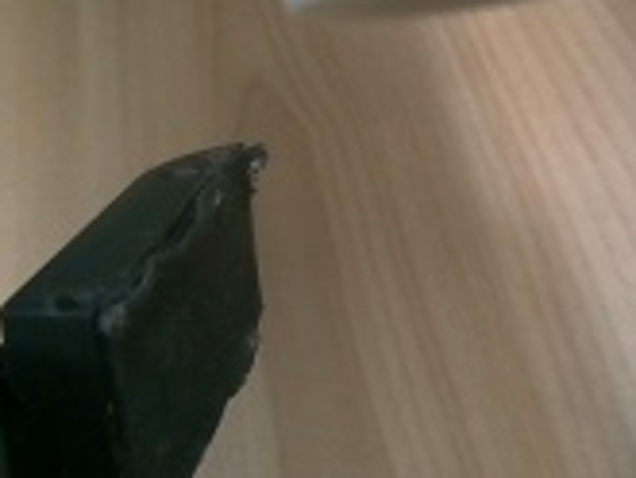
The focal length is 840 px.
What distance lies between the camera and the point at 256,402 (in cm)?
18.4

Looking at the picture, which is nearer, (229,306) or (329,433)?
(229,306)

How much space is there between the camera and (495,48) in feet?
0.704

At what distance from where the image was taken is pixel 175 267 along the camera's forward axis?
80 mm

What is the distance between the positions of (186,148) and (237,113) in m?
0.015

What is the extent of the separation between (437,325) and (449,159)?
1.69 inches

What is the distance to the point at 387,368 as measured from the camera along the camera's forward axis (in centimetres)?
17.9

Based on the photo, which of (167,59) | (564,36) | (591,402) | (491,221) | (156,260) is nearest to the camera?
(156,260)

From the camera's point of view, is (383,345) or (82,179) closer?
(383,345)

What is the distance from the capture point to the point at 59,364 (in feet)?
0.232

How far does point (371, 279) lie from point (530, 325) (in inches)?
1.46

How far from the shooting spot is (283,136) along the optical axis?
217mm

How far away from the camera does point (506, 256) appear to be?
0.604ft

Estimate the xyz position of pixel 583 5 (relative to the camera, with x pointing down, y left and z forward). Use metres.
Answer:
(-0.063, -0.072, 0.214)

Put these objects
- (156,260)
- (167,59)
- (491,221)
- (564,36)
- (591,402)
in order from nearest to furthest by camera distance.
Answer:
(156,260) → (591,402) → (491,221) → (564,36) → (167,59)

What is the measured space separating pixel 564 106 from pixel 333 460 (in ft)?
0.325

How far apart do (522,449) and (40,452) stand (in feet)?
0.364

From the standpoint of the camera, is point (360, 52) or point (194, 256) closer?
point (194, 256)

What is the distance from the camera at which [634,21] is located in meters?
0.207

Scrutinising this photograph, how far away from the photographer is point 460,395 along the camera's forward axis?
17.2 centimetres

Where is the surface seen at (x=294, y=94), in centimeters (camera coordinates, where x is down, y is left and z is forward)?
(-3.8, 0.6, 22.3)

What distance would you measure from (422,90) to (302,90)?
0.032 metres

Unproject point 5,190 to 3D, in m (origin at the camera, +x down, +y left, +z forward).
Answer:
(-0.013, 0.077, 0.231)
